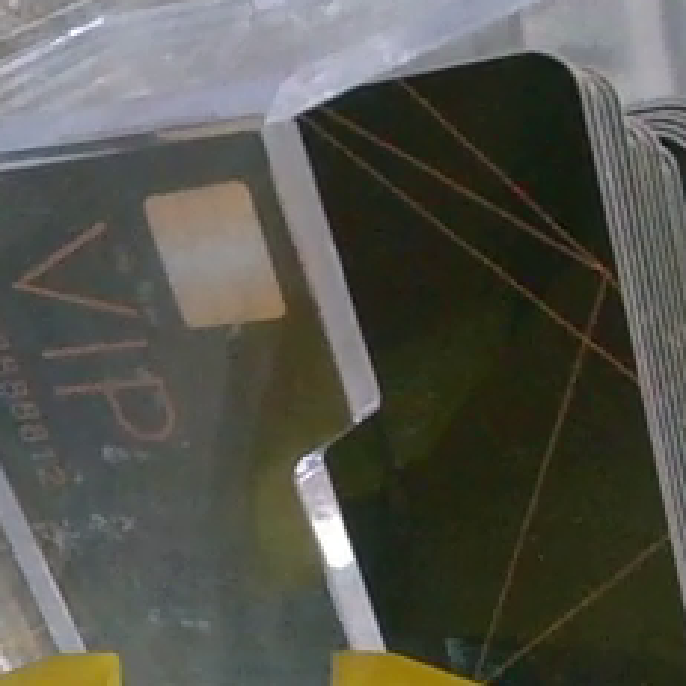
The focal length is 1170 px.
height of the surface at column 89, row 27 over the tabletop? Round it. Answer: About 0 cm
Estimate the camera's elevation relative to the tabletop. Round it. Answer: About 10 cm
